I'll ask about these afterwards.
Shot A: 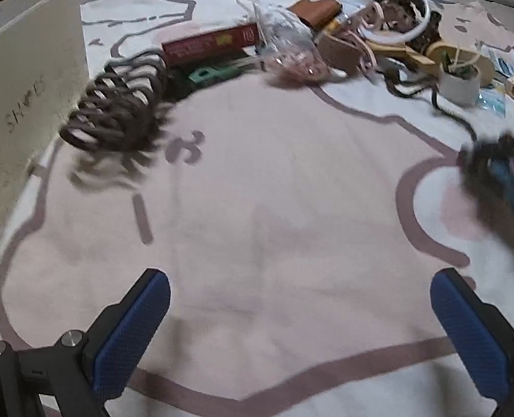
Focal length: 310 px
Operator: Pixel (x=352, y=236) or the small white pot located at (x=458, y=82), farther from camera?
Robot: The small white pot located at (x=458, y=82)
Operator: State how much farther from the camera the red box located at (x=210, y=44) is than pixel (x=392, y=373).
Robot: 0.126 m
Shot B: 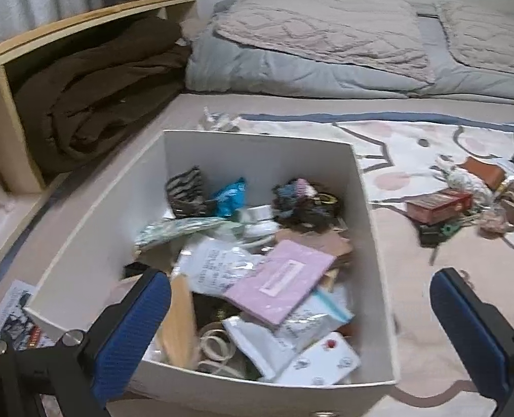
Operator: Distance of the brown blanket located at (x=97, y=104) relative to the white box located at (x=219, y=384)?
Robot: 0.541 m
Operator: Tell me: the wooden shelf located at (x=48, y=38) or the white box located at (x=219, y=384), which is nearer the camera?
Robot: The white box
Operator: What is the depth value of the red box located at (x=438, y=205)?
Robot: 0.360 m
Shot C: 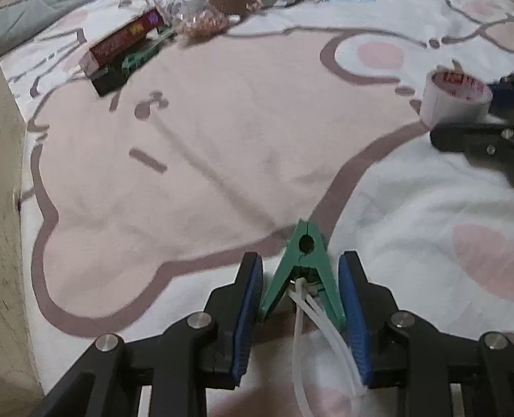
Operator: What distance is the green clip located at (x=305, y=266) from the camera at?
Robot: 0.119 m
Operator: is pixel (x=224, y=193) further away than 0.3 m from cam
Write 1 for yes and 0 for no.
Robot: 0
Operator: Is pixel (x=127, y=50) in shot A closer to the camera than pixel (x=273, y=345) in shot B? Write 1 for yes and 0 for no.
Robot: 0
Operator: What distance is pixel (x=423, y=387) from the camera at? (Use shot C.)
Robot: 0.053 m
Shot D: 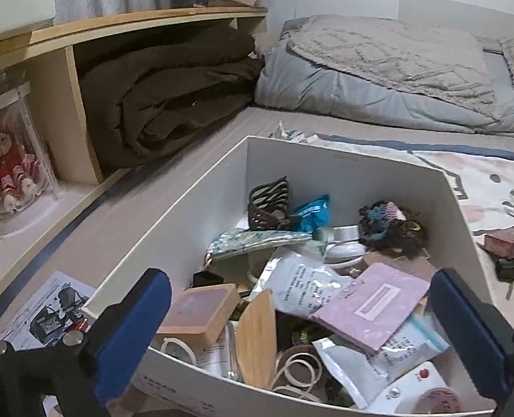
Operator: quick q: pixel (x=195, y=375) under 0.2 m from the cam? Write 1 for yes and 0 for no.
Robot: 1
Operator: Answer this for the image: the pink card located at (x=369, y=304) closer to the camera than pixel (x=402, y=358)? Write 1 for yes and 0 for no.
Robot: 0
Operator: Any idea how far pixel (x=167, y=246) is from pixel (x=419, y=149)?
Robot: 0.531 m
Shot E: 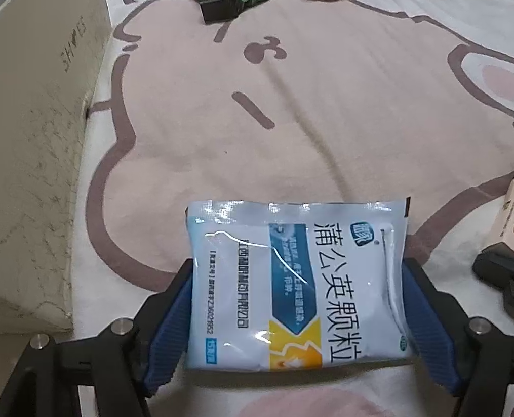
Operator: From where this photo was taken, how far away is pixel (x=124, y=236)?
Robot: 0.143 m
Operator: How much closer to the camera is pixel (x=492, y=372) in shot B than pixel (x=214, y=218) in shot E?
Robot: 0.063 m
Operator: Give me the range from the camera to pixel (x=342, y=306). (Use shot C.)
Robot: 0.106 m
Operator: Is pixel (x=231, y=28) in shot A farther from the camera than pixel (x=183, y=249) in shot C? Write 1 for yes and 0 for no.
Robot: 1
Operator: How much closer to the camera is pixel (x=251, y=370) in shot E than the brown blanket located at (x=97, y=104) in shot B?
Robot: 0.421 m
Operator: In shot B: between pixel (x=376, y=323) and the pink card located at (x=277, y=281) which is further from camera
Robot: The pink card located at (x=277, y=281)
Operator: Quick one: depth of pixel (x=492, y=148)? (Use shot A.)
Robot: 0.151 m
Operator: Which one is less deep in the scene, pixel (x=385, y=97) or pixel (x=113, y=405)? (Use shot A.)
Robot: Pixel (x=113, y=405)
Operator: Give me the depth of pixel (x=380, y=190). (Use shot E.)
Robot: 0.141 m
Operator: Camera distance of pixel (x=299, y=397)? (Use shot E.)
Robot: 0.105 m
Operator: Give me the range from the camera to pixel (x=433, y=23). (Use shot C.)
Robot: 0.249 m
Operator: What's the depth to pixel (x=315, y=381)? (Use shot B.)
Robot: 0.227 m
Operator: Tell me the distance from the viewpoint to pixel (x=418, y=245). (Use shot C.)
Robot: 0.126 m
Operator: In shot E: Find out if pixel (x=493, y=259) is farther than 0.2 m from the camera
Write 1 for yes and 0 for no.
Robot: 0
